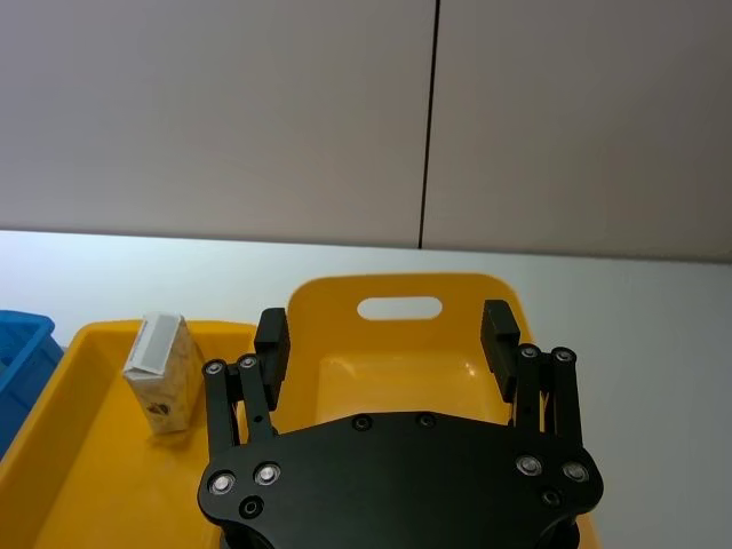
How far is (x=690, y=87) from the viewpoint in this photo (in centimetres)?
40.8

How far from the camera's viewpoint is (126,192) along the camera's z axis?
0.579 metres

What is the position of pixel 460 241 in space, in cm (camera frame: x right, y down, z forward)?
(12.0, -4.0, 58.5)

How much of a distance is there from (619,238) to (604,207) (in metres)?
0.062

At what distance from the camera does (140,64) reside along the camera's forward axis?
0.445 meters

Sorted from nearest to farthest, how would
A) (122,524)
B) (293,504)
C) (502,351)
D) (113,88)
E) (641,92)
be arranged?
(293,504)
(502,351)
(122,524)
(641,92)
(113,88)

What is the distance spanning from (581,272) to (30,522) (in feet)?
2.043

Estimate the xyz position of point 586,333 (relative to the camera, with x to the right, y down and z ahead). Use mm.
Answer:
(253, 70, 518)

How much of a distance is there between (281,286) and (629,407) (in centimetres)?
40.9

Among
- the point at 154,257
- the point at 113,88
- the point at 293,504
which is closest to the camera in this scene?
the point at 293,504

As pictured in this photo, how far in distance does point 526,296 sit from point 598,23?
30.1cm

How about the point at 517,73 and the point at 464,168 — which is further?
the point at 464,168

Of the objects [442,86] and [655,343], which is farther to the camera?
[655,343]

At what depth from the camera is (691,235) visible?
21.35 inches

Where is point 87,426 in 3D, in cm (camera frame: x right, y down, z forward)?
(-26.7, 14.6, 42.4)

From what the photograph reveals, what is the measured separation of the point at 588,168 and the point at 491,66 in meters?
0.160

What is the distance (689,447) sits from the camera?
421mm

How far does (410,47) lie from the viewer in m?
0.401

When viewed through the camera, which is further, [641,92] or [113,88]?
[113,88]

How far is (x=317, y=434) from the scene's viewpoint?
0.120 metres

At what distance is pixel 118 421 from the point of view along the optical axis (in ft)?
1.425

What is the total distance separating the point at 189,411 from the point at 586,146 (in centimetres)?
46.9

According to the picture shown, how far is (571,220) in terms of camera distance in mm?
531
